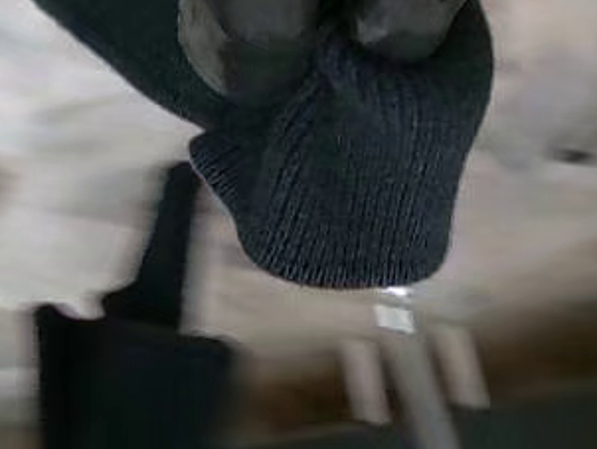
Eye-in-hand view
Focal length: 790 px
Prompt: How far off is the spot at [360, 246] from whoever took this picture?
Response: The scene depth at the spot at [360, 246] is 10.4 cm.

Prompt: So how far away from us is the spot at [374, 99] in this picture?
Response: In camera coordinates, the spot at [374, 99] has a depth of 8.7 cm.

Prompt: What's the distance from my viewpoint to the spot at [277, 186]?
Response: Looking through the camera, the spot at [277, 186] is about 10.3 cm away.

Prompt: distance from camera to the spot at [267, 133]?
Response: The camera sees the spot at [267, 133] at a depth of 10.1 cm.

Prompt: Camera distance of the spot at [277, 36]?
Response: The image puts the spot at [277, 36] at a depth of 7.5 cm.

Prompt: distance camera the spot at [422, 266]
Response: The distance between the lens and the spot at [422, 266] is 10.8 cm.

